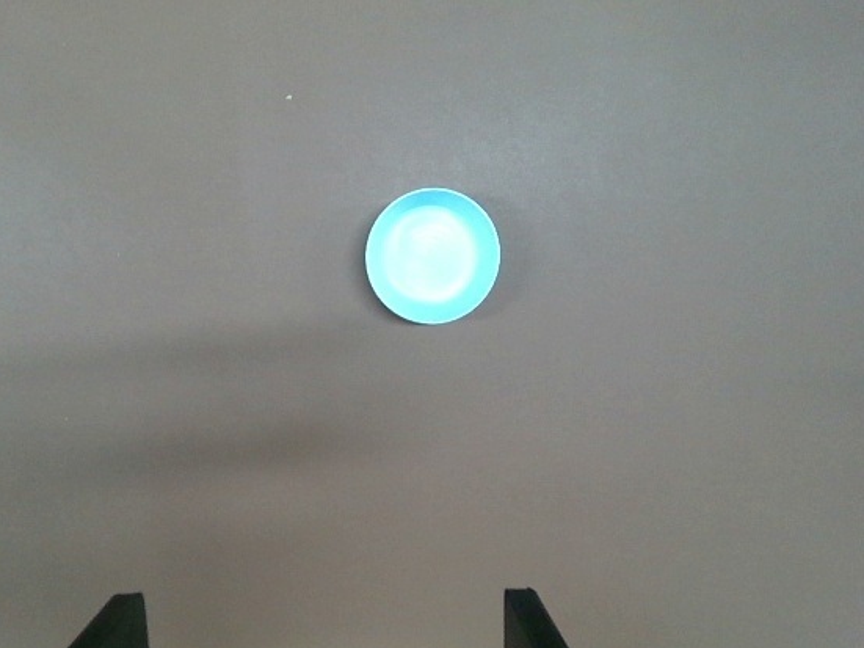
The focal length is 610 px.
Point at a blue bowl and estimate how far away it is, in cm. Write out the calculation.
Location: (435, 256)
Opposite edges: (364, 256), (500, 256)
Size in the image = 500 − 364 = 136 px
True size ≈ 12.6 cm
Distance from the camera = focal length × true size ÷ size in the image = 610 × 12.6 ÷ 136 = 56.5 cm
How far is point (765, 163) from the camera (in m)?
0.558
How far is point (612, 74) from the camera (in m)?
0.547
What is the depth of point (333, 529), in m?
0.658
